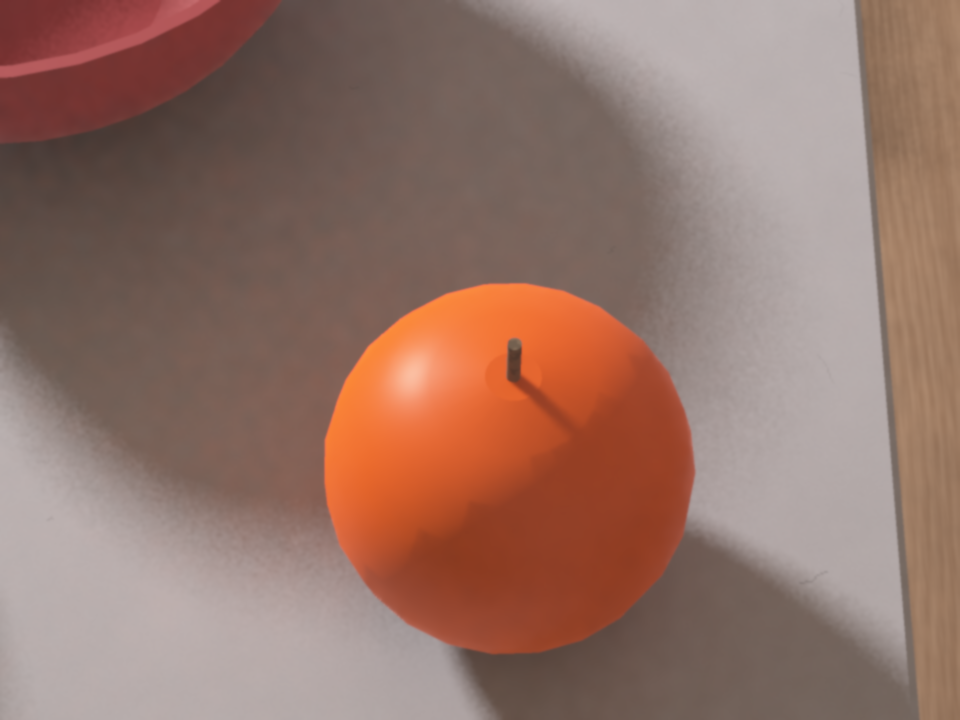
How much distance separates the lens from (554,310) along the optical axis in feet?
1.116

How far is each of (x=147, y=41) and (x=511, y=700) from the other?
14.7cm

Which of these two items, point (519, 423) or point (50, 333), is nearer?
point (519, 423)

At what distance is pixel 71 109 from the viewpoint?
388mm

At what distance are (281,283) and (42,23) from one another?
0.093 meters

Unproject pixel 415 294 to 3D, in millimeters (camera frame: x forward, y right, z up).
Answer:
(413, -14, 14)

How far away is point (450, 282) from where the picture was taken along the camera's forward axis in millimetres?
415

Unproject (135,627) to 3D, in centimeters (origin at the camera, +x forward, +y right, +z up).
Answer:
(37.0, -6.7, -5.2)

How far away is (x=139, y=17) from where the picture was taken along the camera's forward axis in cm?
45.1

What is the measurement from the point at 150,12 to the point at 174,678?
0.168 meters

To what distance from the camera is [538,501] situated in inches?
12.64

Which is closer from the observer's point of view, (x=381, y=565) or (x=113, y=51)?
(x=381, y=565)

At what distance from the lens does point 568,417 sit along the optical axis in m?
0.325

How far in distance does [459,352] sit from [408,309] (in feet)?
0.265

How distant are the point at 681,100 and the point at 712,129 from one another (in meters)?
0.011

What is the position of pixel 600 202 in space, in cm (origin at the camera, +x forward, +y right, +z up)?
(42.7, 2.7, 3.5)

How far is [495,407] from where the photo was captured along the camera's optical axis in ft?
1.065

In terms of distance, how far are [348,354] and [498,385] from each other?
0.276 feet

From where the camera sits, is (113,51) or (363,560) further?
(113,51)

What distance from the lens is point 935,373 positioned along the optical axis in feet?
4.813

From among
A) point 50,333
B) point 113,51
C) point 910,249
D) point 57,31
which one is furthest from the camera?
point 910,249

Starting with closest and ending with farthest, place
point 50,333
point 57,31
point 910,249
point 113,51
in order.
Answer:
point 113,51
point 50,333
point 57,31
point 910,249

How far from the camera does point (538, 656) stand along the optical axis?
36.7 centimetres
